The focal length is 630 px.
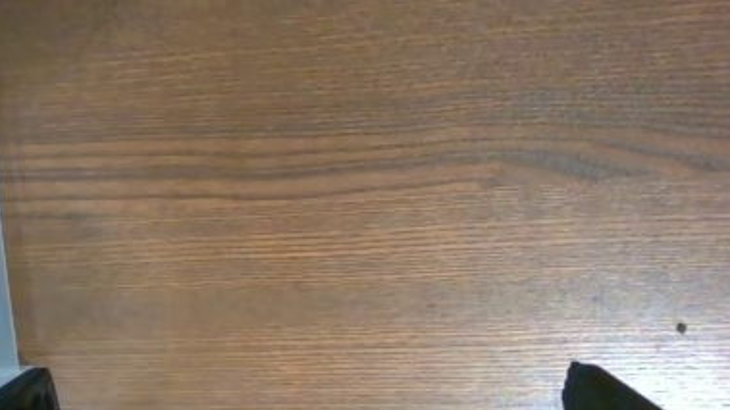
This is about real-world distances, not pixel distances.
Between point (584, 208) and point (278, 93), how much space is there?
14.6 centimetres

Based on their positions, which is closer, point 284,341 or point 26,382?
point 26,382

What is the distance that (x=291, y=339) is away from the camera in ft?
0.972

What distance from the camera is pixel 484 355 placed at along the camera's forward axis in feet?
0.974

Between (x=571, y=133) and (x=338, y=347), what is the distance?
0.143 m

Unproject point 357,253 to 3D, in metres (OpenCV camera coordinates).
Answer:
(-0.004, 0.022, 0.291)

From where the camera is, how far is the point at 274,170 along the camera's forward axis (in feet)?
0.940

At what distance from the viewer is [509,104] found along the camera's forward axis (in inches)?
11.17

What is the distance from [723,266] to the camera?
11.51 inches

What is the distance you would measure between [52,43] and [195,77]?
72mm

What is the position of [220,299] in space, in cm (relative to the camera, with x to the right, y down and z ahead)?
(-6.9, 4.5, 29.4)

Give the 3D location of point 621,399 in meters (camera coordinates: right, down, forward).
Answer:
(0.032, 0.025, 0.085)

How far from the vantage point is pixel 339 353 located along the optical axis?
29.7 cm

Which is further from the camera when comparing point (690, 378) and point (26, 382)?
point (690, 378)

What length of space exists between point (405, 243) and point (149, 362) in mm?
136

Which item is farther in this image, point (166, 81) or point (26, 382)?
point (166, 81)

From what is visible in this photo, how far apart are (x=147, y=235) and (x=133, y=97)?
66 millimetres

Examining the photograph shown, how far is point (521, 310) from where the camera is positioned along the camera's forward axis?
0.295m

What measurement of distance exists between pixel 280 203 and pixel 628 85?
162mm

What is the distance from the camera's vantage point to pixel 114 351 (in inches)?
11.68

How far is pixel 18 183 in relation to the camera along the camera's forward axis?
28.7 cm
